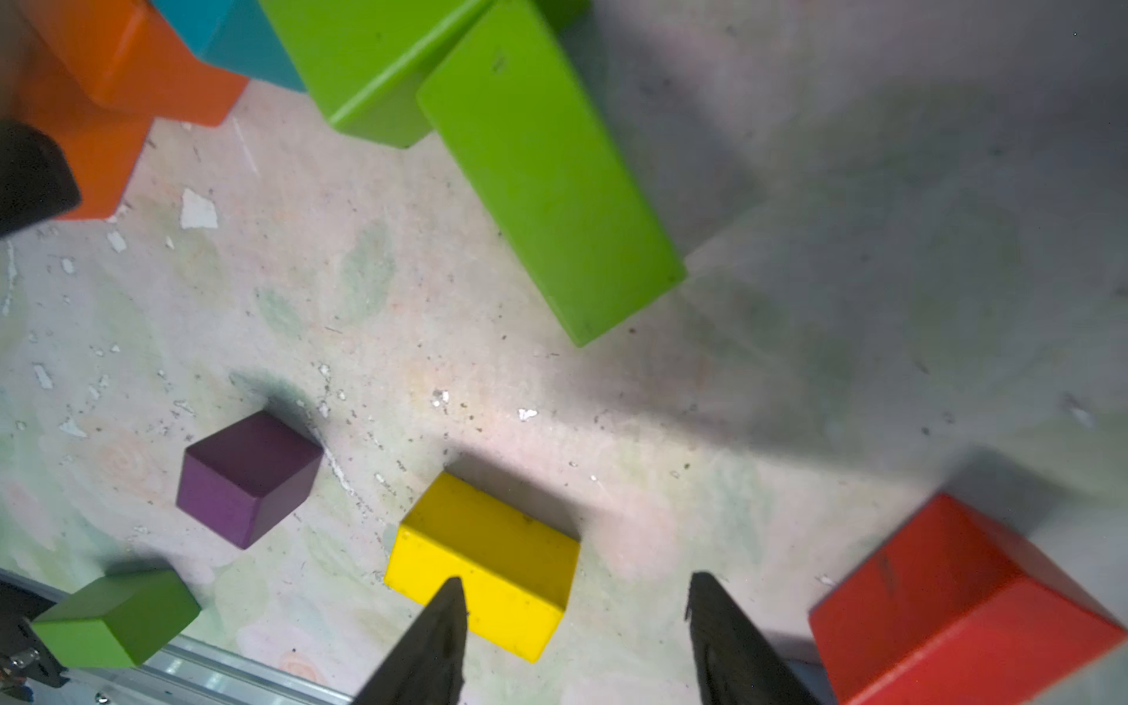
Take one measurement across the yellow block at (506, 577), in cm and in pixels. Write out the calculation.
Real size ≈ 5.7 cm
Endpoints: (402, 522), (565, 608)
Apparent size = √((565 - 402)² + (608 - 522)²) = 184 px
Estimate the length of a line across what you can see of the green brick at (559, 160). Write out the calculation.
Real size ≈ 2.9 cm
Endpoints: (486, 208), (606, 130)
Apparent size = √((606 - 486)² + (208 - 130)²) = 143 px
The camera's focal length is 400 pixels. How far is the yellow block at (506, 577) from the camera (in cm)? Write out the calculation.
Distance from the camera = focal length · real size / apparent size = 400 · 5.7 / 184 = 12.4 cm
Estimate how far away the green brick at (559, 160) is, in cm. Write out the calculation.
Distance from the camera = focal length · real size / apparent size = 400 · 2.9 / 143 = 8.1 cm
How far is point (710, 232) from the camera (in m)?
0.106
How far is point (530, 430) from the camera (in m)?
0.137
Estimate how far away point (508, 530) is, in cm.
13.8
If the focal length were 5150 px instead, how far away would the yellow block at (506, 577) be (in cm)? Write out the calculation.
Distance from the camera = focal length · real size / apparent size = 5150 · 5.7 / 184 = 159.5 cm
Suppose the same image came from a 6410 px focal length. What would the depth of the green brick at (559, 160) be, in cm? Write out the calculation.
Distance from the camera = focal length · real size / apparent size = 6410 · 2.9 / 143 = 130.0 cm
